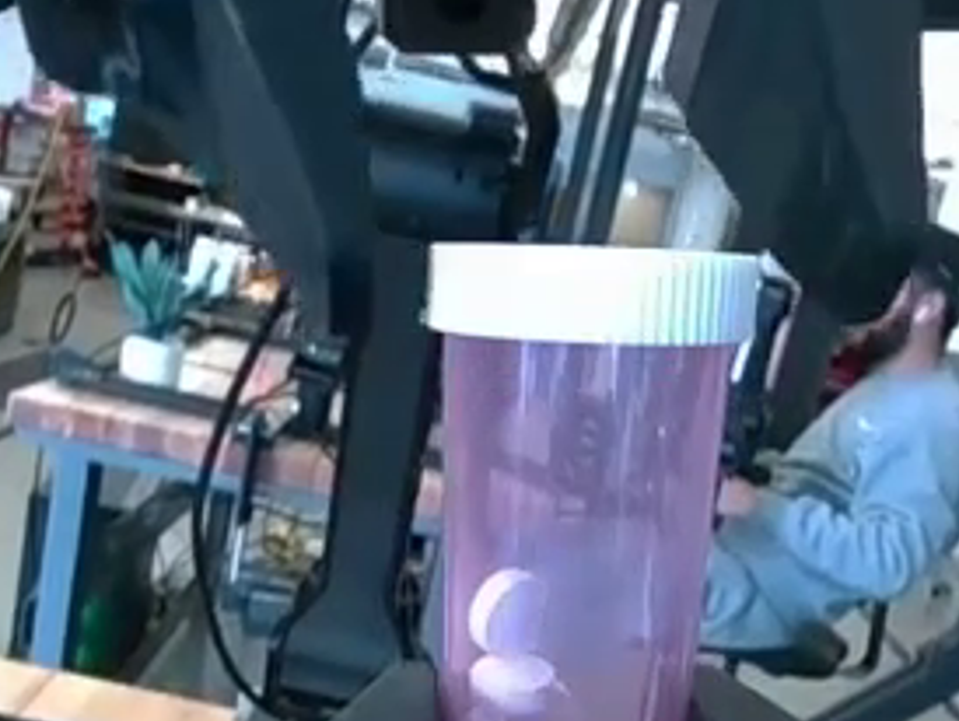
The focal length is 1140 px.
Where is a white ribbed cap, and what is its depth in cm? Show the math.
Position in the image: (544, 292)
Endpoints: (428, 289), (753, 300)
Size in the image = √((753 − 428)² + (300 − 289)²) = 325 px
Real size ≈ 2.6 cm
Depth = focal length × real size ÷ size in the image = 1140 × 2.6 ÷ 325 = 9.1 cm
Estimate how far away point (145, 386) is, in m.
1.798
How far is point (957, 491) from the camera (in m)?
1.991
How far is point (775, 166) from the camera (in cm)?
10.9
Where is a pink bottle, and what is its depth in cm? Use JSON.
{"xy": [596, 334], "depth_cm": 8.7}
